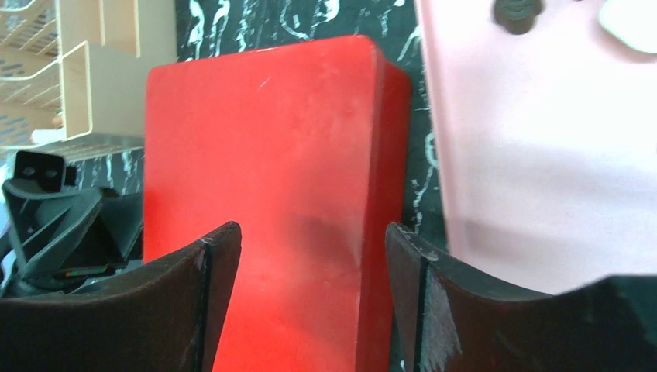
What's the length of the vector from the surface at (174,224) to the surface at (335,155) (cm)? A rough figure will do.
15 cm.
What's the length of the vector from the surface at (38,262) to the surface at (583,45) (cm)? A rough figure will do.
38 cm.
What's the length of the vector from the surface at (563,268) to the surface at (317,218) (cm)? A rough figure will do.
13 cm.
The surface at (317,218) vs the surface at (174,224), which is nearer the lens?
The surface at (317,218).
Give the range difference of the surface at (38,262) relative to the surface at (583,45). Answer in cm. A rough figure will do.
8 cm.
